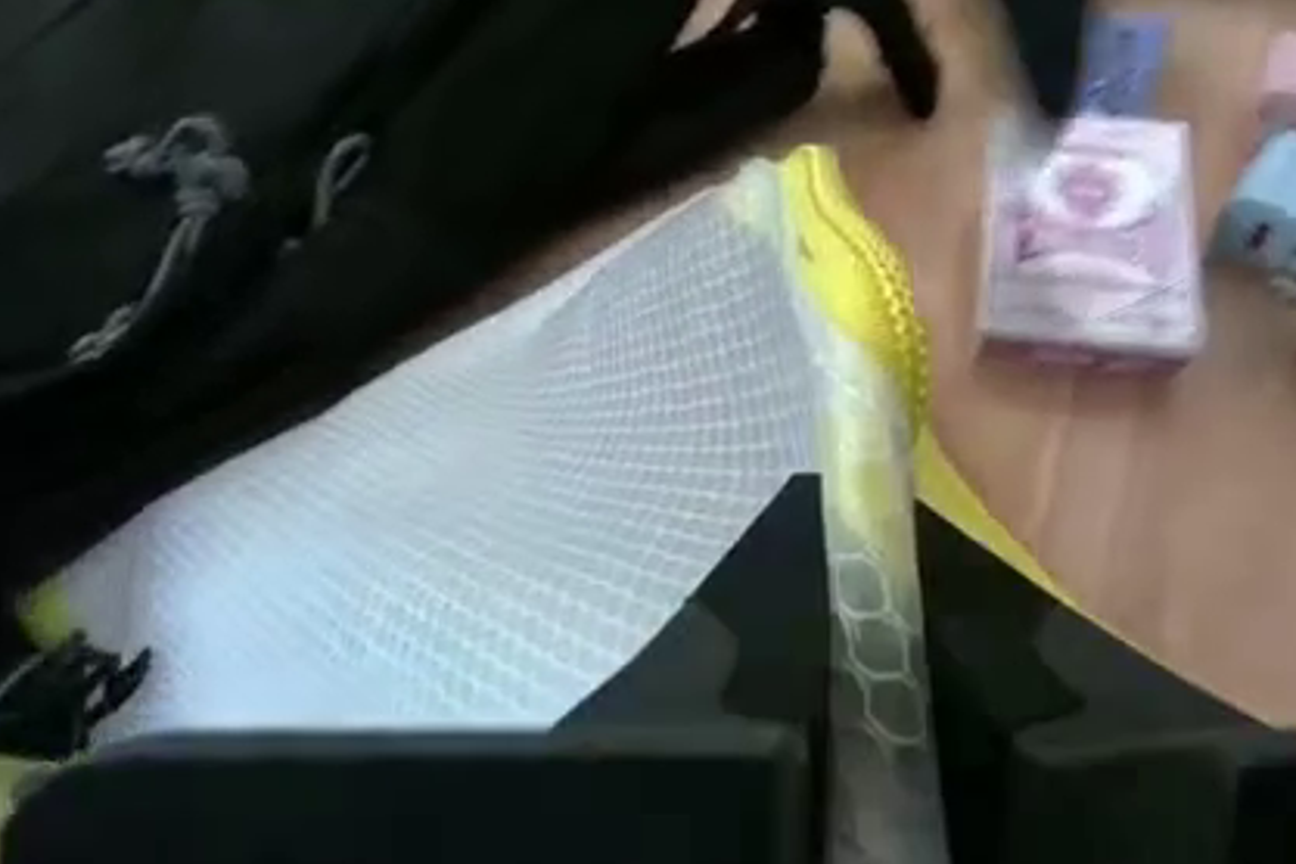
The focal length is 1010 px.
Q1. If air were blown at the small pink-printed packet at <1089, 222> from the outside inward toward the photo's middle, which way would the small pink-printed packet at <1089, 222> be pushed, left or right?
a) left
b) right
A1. a

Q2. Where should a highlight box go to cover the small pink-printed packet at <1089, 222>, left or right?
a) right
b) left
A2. a

